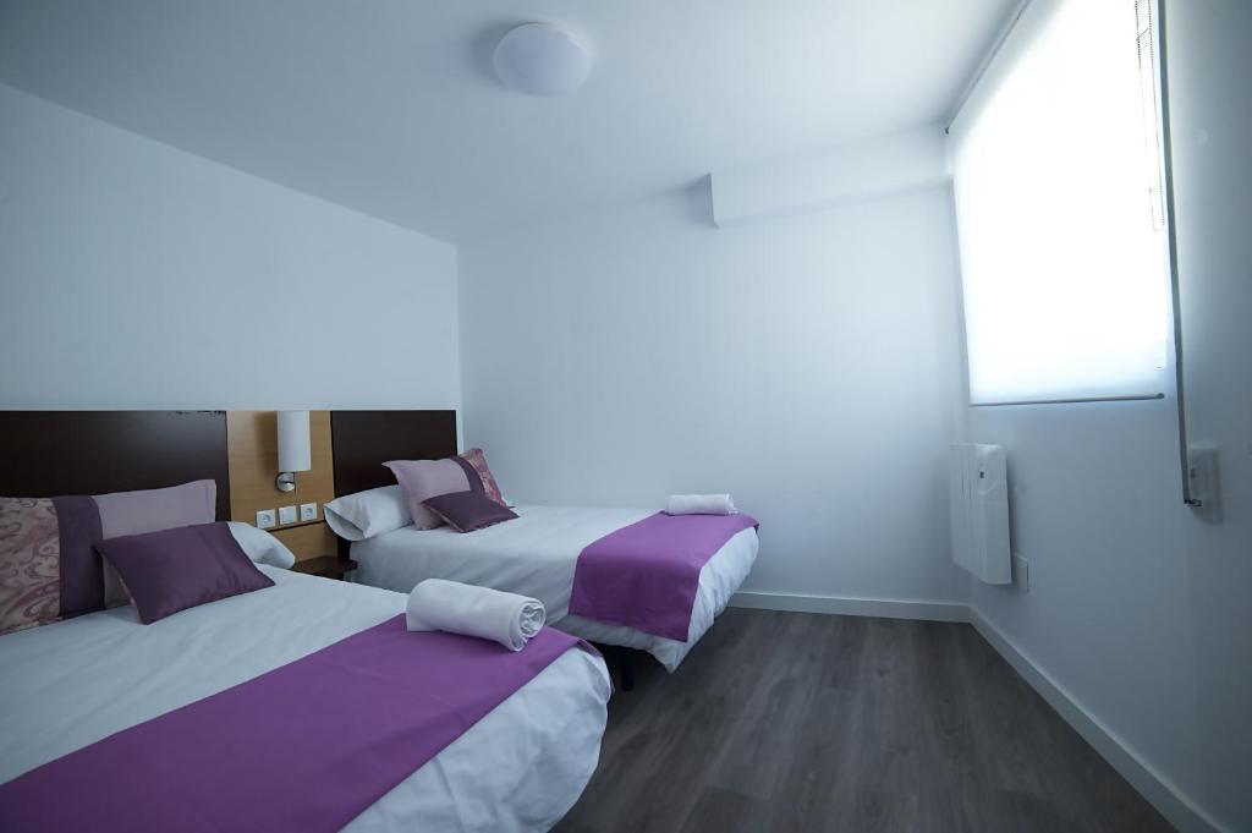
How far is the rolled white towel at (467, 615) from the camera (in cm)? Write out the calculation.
Edge pixels: (407, 600), (543, 628)
Real span ≈ 38.7 cm
Span in the image = √((543 - 407)² + (628 - 600)²) = 139 px
Focal length ≈ 540 px
Depth = focal length × real span / span in the image = 540 × 38.7 / 139 = 150.3 cm
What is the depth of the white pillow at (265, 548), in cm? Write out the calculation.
Edge pixels: (230, 531), (295, 561)
Real span ≈ 32.3 cm
Span in the image = √((295 - 230)² + (561 - 531)²) = 72 px
Depth = focal length × real span / span in the image = 540 × 32.3 / 72 = 242.2 cm
